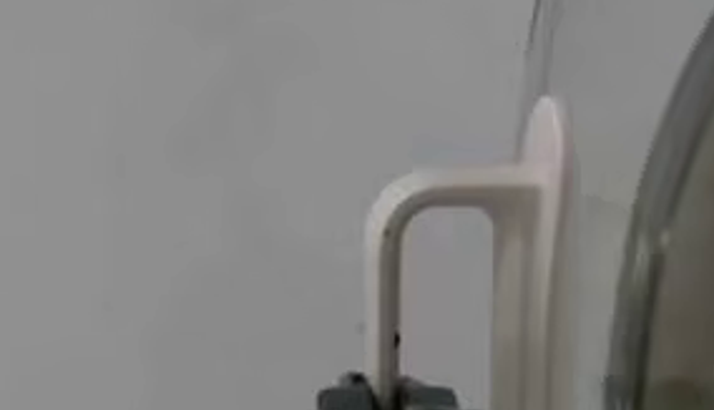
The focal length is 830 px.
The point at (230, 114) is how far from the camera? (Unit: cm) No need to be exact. 53 cm
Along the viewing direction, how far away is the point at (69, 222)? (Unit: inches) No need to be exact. 22 in
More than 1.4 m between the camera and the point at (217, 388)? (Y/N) N
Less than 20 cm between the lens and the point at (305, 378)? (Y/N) N
